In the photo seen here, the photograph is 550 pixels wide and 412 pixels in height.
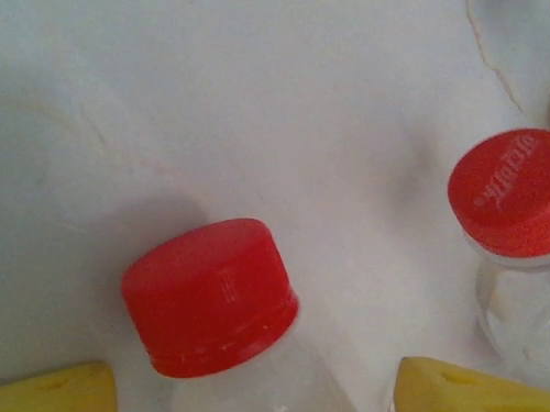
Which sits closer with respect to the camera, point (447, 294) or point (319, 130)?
point (319, 130)

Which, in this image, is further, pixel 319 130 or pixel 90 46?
pixel 319 130

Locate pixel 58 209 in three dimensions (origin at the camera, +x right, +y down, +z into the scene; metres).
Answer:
(-0.040, 0.001, 0.077)

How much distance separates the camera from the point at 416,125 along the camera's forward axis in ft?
0.43

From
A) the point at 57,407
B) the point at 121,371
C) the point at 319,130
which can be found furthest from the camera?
the point at 319,130

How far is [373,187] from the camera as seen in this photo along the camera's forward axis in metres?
0.13

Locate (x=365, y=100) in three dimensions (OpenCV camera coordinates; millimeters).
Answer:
(24, -28, 118)

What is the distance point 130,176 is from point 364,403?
107 millimetres

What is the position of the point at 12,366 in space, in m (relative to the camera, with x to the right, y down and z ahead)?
(-0.049, 0.030, 0.076)

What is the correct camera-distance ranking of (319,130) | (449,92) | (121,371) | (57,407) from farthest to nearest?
(449,92) > (319,130) > (121,371) > (57,407)

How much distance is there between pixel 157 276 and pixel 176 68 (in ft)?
0.14

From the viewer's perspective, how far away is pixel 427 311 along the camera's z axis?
6.00 inches

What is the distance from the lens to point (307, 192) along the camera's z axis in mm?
111

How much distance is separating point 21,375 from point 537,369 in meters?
0.15

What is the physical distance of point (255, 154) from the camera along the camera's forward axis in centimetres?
10.0

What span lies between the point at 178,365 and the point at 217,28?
0.218ft

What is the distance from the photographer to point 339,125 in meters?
0.11

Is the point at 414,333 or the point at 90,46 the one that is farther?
the point at 414,333

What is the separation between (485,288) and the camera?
15.9 centimetres

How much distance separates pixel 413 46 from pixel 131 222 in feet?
0.30

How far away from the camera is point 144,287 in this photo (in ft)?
0.23

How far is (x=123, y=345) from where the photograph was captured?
8.8 centimetres

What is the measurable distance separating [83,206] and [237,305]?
0.116 feet
